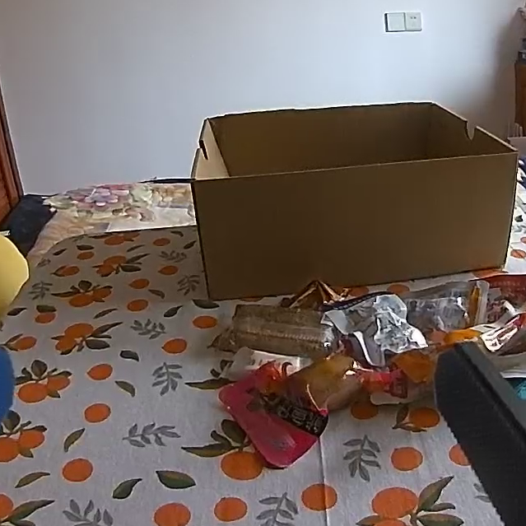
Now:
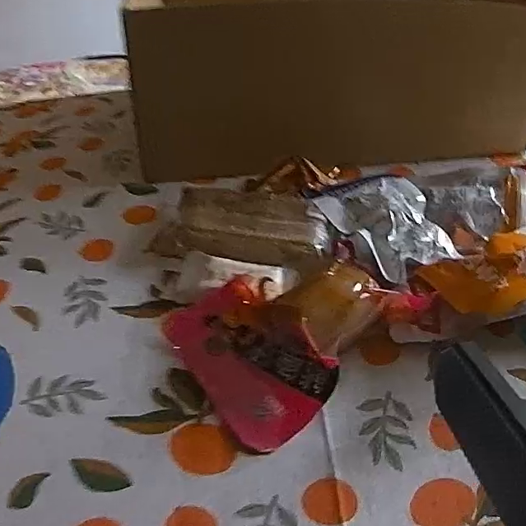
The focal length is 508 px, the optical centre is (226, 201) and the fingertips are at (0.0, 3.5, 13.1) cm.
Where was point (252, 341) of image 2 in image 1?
[277, 402]
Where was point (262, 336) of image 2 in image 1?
[283, 399]
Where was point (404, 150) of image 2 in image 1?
[401, 271]
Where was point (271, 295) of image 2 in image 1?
[289, 373]
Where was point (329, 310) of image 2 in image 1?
[325, 381]
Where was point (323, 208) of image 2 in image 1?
[332, 318]
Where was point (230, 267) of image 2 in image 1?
[265, 357]
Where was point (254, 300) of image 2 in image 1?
[279, 377]
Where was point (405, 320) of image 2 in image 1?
[381, 389]
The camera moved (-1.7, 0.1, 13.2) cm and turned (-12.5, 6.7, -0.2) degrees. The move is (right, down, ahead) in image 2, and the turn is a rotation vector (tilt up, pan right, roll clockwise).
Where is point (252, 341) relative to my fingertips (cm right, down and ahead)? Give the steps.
Same point in image 1: (277, 402)
Lens distortion: too large to triangulate
Depth ~ 21.7 cm
Right of the camera = (x - centre x) * depth / focal length = (252 - 226) * 21.7 / 508 = 1.1 cm
Down from the camera = (y - centre y) * depth / focal length = (341 - 201) * 21.7 / 508 = 6.0 cm
Offset = (right, down, depth) - fingertips = (1.1, 6.0, 21.7) - (0.0, 3.5, 13.1) = (1.1, 2.5, 8.6) cm
Would closing now pinch that exact spot? no
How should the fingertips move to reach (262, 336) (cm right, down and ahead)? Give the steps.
Same point in image 1: (283, 399)
Lens distortion: too large to triangulate
Depth ~ 21.4 cm
Right of the camera = (x - centre x) * depth / focal length = (262 - 226) * 21.4 / 508 = 1.5 cm
Down from the camera = (y - centre y) * depth / focal length = (336 - 201) * 21.4 / 508 = 5.7 cm
Offset = (right, down, depth) - fingertips = (1.5, 5.7, 21.4) - (0.0, 3.5, 13.1) = (1.5, 2.2, 8.3) cm
Would closing now pinch that exact spot? no
